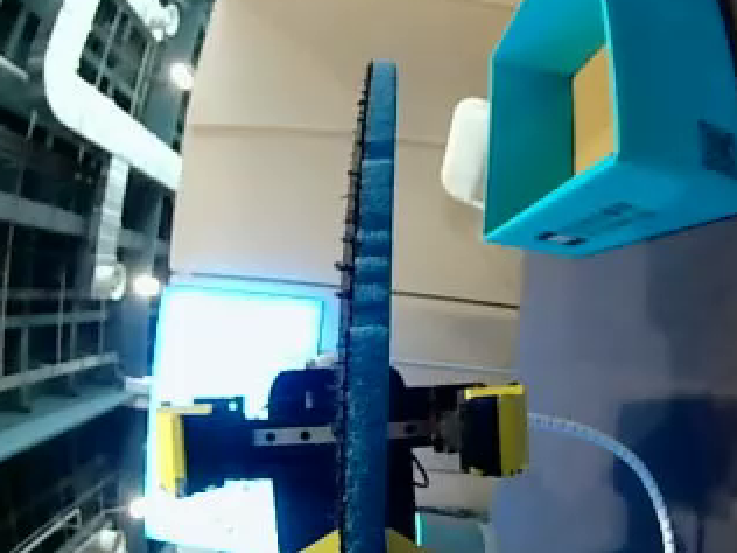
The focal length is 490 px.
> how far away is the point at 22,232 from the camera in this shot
Around 457.5 cm.
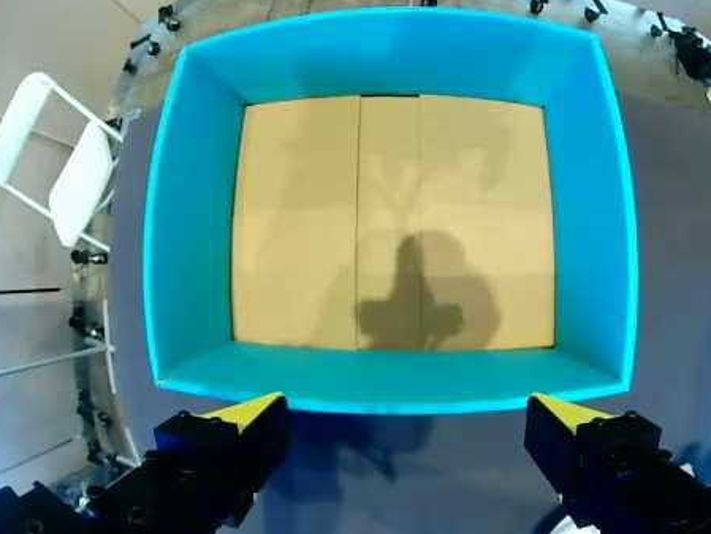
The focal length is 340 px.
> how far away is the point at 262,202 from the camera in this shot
Around 35.9 cm.
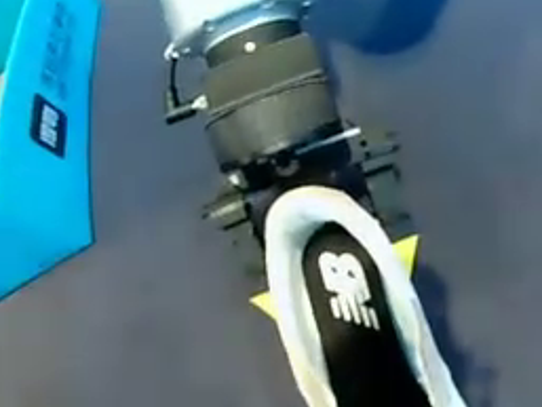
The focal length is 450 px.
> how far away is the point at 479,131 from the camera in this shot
Around 34.3 cm.
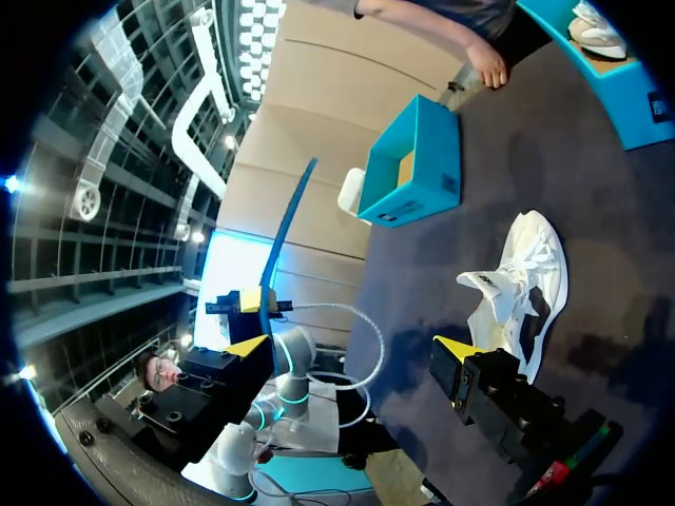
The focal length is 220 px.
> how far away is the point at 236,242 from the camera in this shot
Around 168.8 cm.
